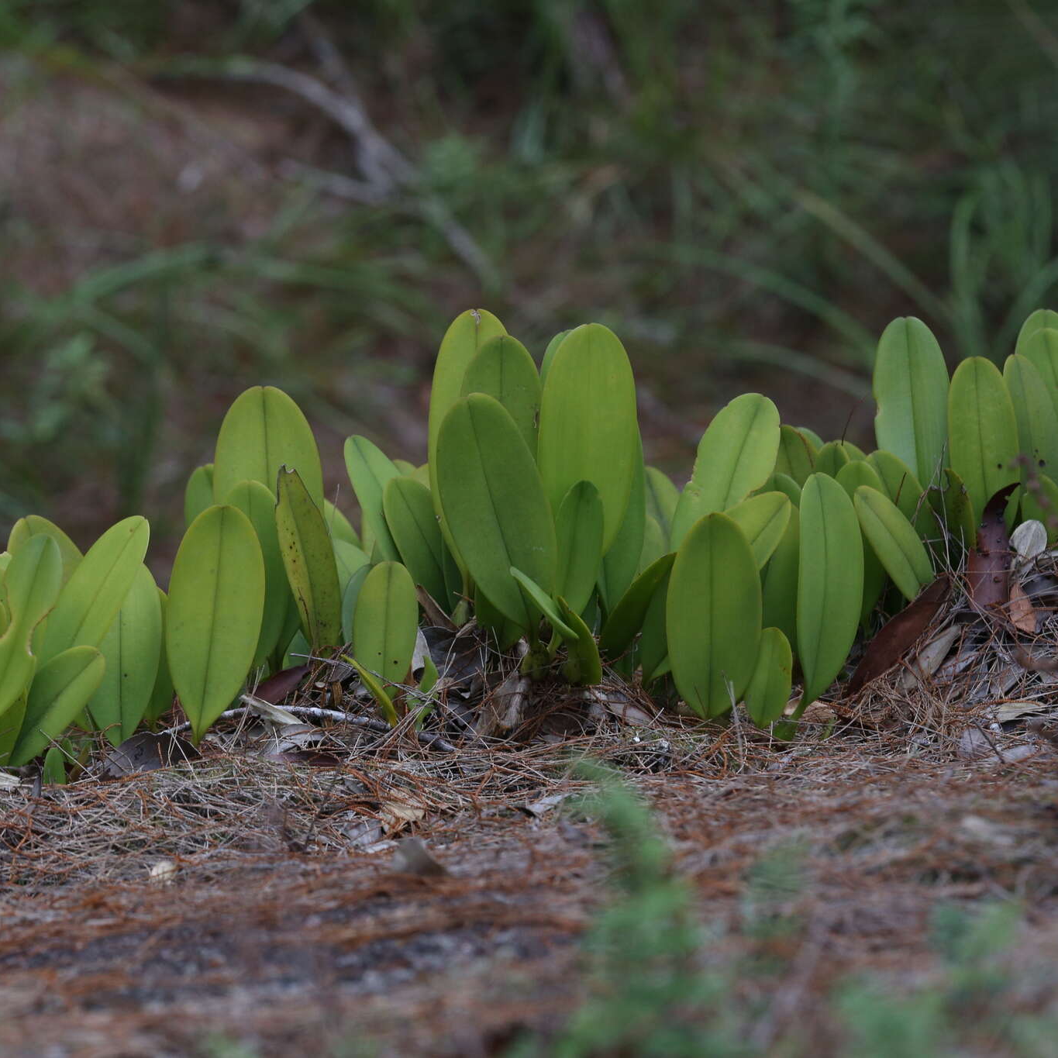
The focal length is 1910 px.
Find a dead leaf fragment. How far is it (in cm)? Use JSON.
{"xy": [900, 635], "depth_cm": 94.5}
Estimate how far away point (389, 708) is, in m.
0.913
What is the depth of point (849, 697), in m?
0.951
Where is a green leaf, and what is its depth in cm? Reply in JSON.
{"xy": [497, 503], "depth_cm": 89.2}
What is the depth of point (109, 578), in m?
0.918
